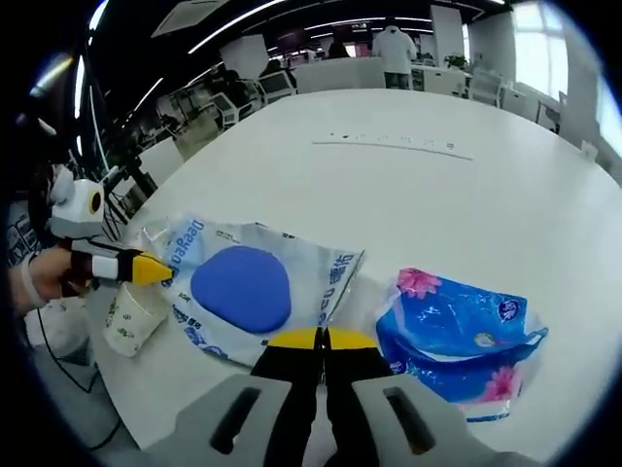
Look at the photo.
Q: Distance of the spot at x=296, y=281 from the lens?
A: About 16.5 cm.
Q: So how far away from us is the spot at x=368, y=134 in this picture?
A: About 35.0 cm.
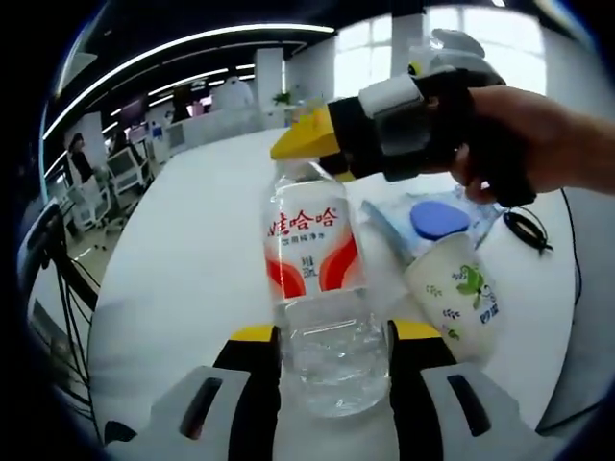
Q: Distance of the spot at x=197, y=102 from the lens?
A: About 208.6 cm.
Q: So how far away from us is the spot at x=180, y=338 in this picture?
A: About 12.7 cm.
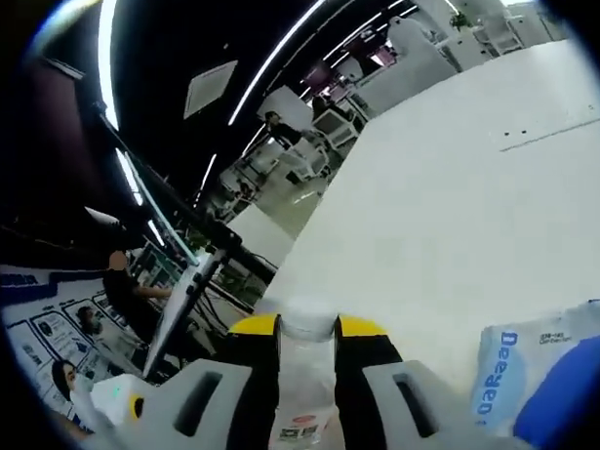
Q: Distance of the spot at x=214, y=207 from the lens?
A: About 527.1 cm.
Q: So how far away from us is the spot at x=429, y=150 in this picture?
A: About 31.3 cm.
